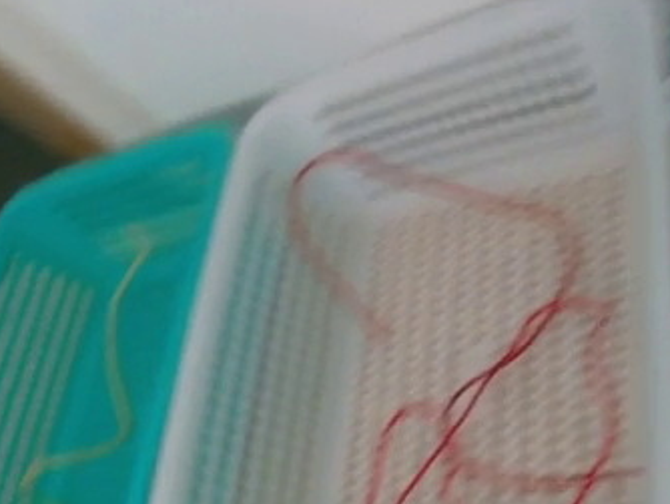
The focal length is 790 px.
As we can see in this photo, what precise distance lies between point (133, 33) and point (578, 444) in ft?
1.481

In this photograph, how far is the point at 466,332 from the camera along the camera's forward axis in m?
0.467

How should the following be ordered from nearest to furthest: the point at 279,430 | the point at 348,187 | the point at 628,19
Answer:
the point at 628,19 < the point at 279,430 < the point at 348,187

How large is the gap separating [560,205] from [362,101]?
138 millimetres

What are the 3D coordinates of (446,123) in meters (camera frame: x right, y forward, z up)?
(0.069, 0.495, 0.079)

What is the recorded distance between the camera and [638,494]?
362 mm

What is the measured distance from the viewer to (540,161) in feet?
1.609

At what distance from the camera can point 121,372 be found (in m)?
0.642

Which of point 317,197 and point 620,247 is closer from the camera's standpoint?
point 620,247

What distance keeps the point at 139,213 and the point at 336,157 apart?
194 mm

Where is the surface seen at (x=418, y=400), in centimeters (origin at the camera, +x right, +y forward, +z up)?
(5.0, 46.3, -8.8)

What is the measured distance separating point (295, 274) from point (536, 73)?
18.9cm

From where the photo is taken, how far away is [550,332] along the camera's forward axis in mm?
434

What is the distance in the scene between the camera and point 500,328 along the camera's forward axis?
1.495ft

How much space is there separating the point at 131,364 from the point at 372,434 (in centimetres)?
25.1

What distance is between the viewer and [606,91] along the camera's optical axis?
1.456 ft

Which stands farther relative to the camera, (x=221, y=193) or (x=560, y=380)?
(x=221, y=193)

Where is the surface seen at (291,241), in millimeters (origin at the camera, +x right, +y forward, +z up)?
(-27, 516, 6)

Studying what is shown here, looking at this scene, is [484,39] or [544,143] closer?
[484,39]

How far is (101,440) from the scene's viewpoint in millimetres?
615

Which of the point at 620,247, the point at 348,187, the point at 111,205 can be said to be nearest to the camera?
the point at 620,247

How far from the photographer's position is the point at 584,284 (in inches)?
17.26
